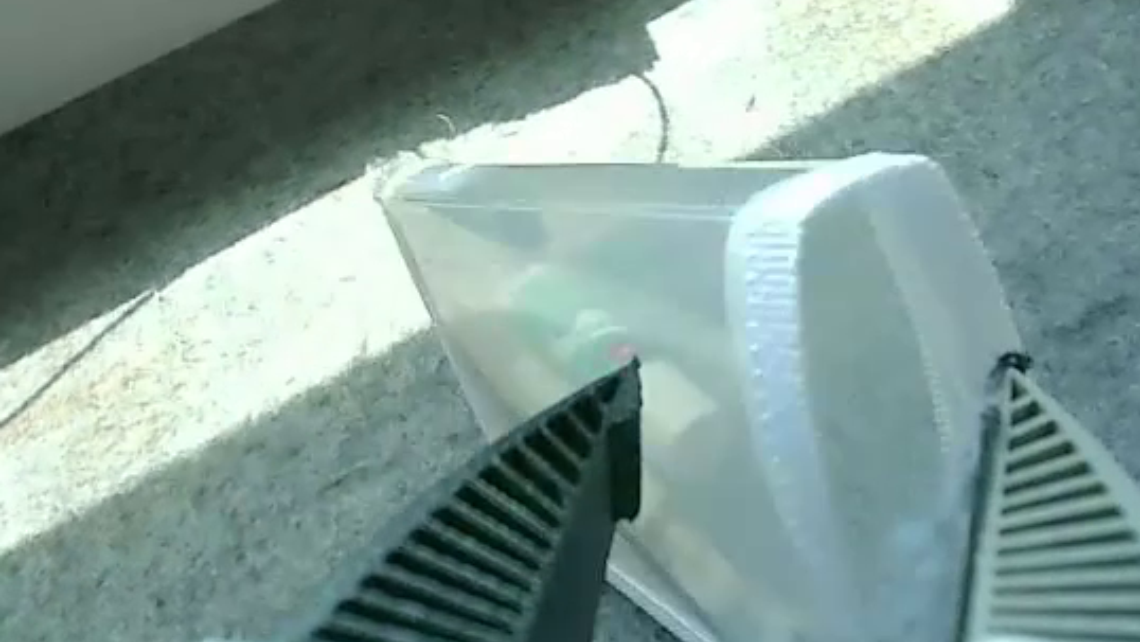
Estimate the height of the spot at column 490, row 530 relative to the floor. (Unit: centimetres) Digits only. 22.5
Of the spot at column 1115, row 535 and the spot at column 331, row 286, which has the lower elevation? spot at column 331, row 286
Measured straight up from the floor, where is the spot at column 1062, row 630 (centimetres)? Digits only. 23.6
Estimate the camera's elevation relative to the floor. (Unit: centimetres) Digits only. 32.2
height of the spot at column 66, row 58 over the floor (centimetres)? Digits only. 2.0
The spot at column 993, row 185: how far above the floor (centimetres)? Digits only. 0.0
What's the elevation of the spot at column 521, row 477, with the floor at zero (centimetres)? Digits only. 21.9
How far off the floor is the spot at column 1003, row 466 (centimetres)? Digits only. 22.3
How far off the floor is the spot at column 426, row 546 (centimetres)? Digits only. 22.6
